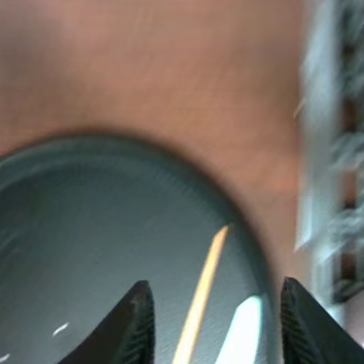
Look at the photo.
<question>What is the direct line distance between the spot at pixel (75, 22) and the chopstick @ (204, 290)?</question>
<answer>303 mm</answer>
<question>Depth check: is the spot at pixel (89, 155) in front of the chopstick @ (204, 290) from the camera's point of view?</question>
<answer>No</answer>
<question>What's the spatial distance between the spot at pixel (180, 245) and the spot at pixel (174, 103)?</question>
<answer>132 mm</answer>
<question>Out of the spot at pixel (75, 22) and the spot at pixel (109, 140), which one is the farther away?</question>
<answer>The spot at pixel (75, 22)</answer>
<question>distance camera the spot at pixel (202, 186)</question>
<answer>300 mm</answer>
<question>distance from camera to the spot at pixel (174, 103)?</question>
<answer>330 mm</answer>
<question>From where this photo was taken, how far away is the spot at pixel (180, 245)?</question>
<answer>300 mm</answer>
